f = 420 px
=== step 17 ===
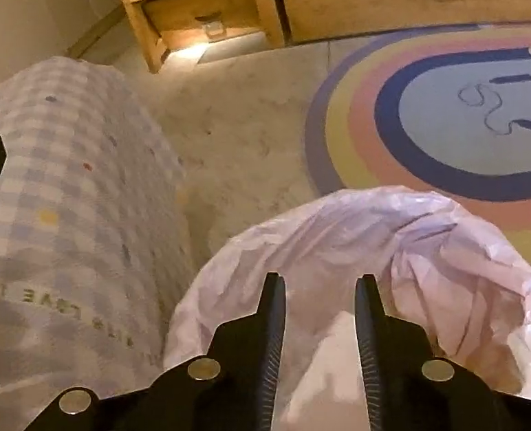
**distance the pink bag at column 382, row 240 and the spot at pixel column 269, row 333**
Somewhere around 11.3 inches.

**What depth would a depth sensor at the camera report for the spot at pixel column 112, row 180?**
It's roughly 13.7 inches from the lens.

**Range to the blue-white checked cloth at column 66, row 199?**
Maybe 10.7 inches.

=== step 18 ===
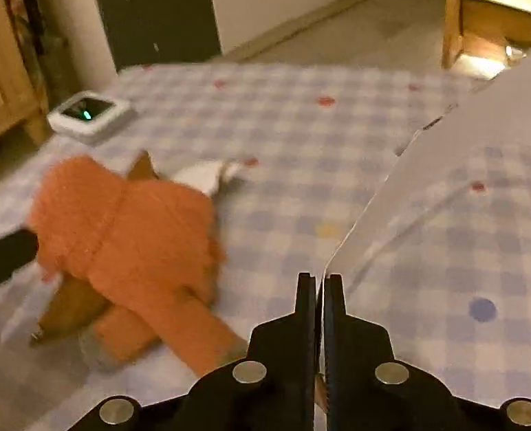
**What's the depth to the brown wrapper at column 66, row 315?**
I'd say 7.9 inches.

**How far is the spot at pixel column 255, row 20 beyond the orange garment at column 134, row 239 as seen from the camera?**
Around 45.6 inches deeper.

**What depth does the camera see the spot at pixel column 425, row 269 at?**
Close to 8.5 inches.

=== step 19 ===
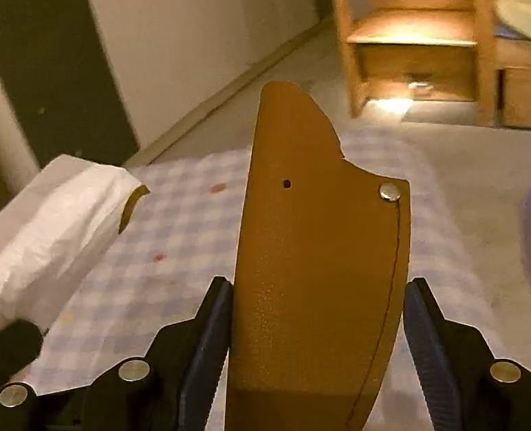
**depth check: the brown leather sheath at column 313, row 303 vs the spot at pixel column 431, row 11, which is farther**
The spot at pixel column 431, row 11 is more distant.

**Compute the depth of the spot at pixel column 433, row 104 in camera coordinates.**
52.3 inches.

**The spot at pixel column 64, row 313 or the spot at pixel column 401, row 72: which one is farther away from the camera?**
the spot at pixel column 401, row 72

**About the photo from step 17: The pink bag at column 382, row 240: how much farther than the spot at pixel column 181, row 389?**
About 11.4 inches.

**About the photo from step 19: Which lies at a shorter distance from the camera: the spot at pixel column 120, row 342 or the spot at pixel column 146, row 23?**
The spot at pixel column 120, row 342 sits closer.

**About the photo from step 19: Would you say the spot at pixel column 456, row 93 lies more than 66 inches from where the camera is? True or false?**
False

